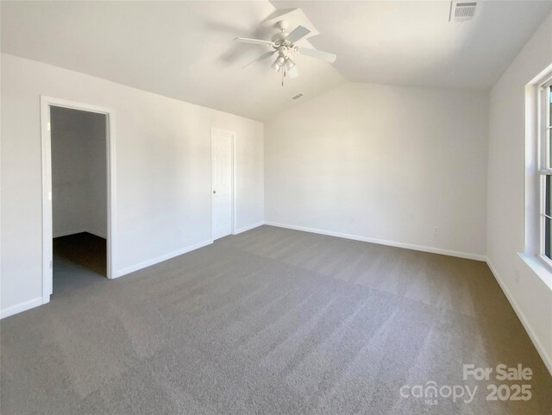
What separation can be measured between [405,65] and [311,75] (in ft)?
4.96

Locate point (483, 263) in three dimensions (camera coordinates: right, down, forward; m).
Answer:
(3.29, 0.89, 4.05)

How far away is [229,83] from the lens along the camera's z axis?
398cm

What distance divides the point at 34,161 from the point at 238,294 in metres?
2.60

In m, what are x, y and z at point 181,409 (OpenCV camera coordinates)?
(-0.59, 1.25, 1.58)

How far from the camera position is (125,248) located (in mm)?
3580

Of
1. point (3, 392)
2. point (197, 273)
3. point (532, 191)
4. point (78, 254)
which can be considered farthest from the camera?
point (78, 254)

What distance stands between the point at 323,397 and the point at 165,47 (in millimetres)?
3594

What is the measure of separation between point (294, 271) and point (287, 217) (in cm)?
265

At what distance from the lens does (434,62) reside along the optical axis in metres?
3.16

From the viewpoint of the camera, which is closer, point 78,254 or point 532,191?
point 532,191

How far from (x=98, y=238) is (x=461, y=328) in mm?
6304

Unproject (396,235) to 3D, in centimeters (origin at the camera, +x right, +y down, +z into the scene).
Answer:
(232, 53, 491)

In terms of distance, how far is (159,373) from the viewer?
1862 mm

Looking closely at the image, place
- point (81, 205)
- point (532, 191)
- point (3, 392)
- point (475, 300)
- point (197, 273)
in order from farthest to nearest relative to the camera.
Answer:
1. point (81, 205)
2. point (197, 273)
3. point (475, 300)
4. point (532, 191)
5. point (3, 392)

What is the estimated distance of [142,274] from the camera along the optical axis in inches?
141

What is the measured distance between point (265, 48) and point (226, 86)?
1003 millimetres

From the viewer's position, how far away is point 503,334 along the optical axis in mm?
2293

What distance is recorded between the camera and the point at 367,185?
5.12 m

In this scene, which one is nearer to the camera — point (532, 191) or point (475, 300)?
point (532, 191)

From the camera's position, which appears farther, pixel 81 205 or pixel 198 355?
pixel 81 205

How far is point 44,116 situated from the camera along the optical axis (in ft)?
8.84

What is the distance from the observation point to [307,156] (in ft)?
19.1
